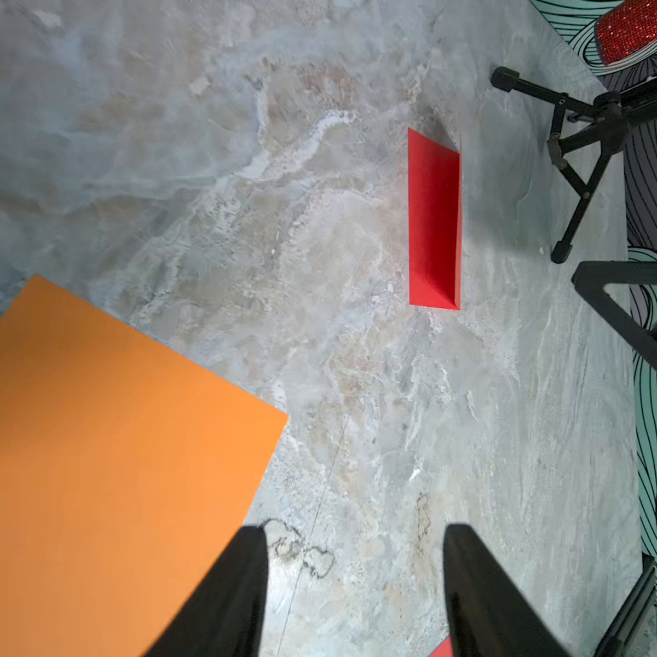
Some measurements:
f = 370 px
### If you pull the orange paper at column 34, row 535 toward the centre of the photo, on which side of it are you, right or left?
right

### To slide the orange paper at column 34, row 535 to the nearest side edge of the photo, which way should it move, right or left?
left

